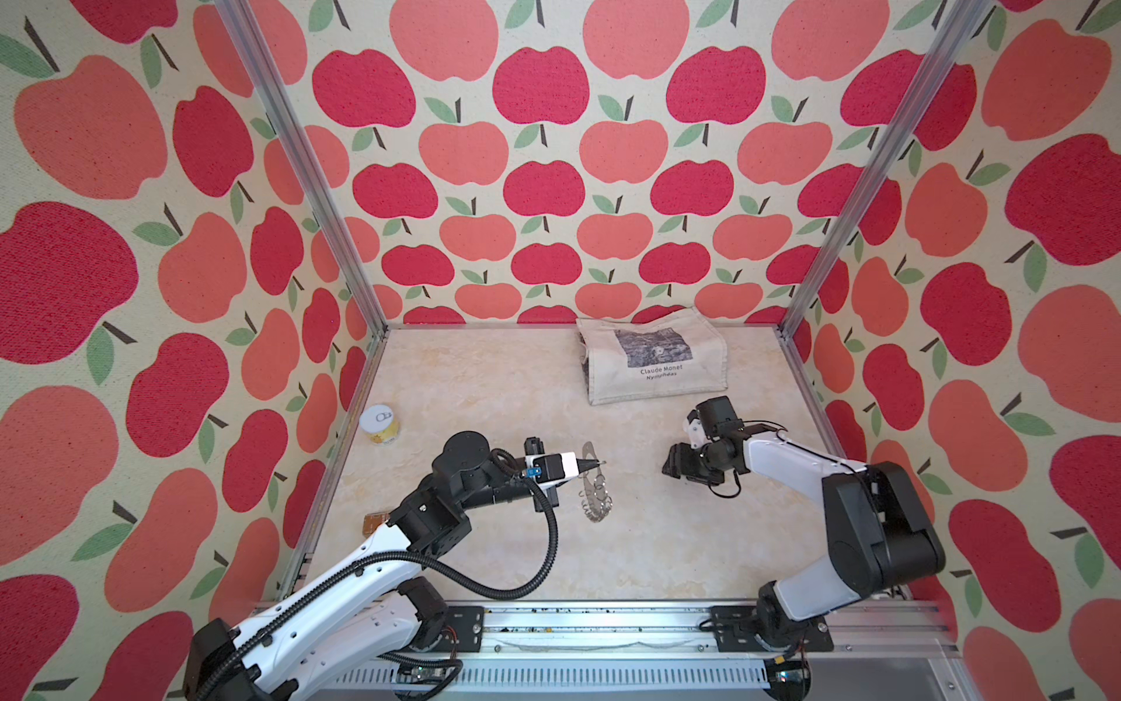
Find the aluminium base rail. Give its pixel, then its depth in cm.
(508, 629), 76.6 cm
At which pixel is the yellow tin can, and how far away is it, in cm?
(379, 422), 97.1 cm
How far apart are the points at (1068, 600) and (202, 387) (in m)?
1.262
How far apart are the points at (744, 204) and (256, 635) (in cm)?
113.7
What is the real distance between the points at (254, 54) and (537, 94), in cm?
50.0
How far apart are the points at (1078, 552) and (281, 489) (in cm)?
126.3
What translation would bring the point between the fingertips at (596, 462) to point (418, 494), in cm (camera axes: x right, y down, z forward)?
-24.0, 2.4, -7.5
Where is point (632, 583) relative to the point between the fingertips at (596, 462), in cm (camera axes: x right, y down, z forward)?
8.1, 26.3, 16.7
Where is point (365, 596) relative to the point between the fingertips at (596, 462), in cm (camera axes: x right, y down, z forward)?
-27.5, 11.7, -15.1
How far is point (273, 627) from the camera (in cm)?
42.8
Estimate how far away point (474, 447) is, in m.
0.529
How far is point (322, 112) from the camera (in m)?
0.854
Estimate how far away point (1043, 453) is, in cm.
59.7
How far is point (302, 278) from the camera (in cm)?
91.4
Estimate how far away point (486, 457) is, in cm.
51.9
